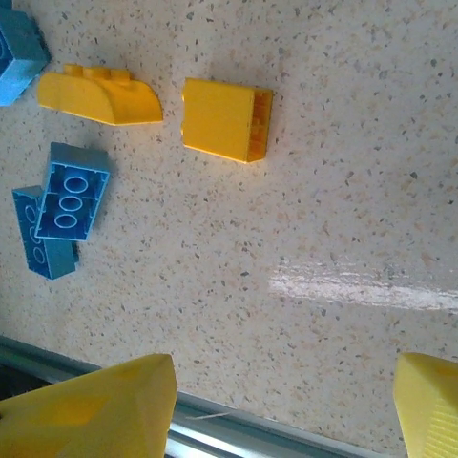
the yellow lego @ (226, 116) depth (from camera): 6 inches
